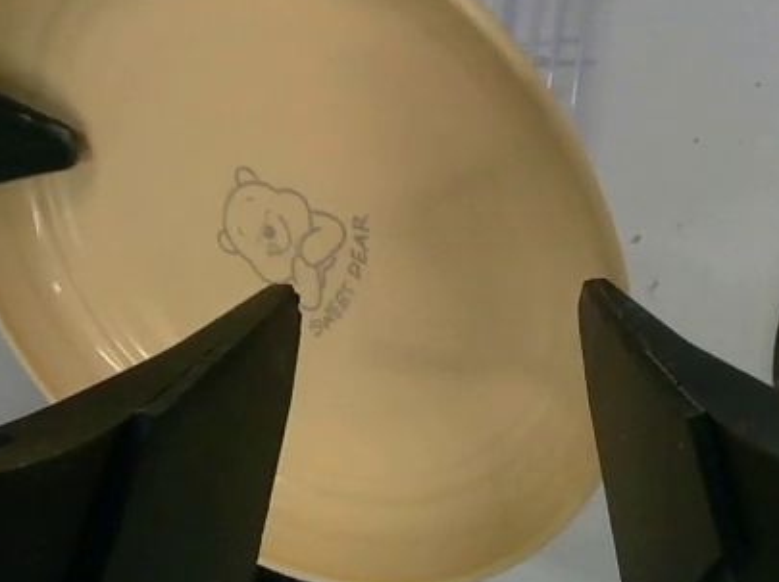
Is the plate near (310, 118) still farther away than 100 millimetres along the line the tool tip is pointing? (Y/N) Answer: N
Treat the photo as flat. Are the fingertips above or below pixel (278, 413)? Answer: above
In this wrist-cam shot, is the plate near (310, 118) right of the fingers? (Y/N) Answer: N
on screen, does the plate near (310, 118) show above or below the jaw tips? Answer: above
